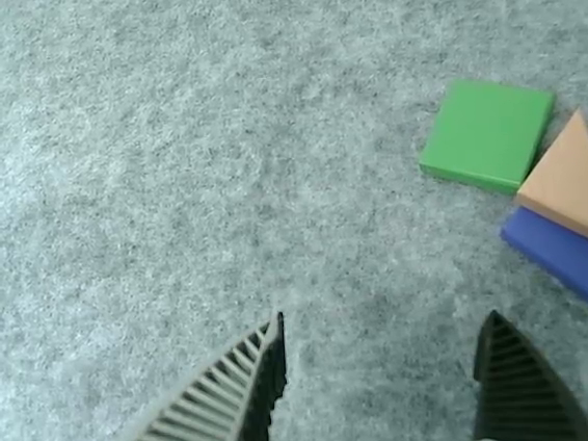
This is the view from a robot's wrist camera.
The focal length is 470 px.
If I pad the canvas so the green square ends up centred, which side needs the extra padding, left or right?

Right.

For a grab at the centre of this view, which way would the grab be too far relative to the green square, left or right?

Left.

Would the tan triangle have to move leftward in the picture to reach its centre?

Yes.

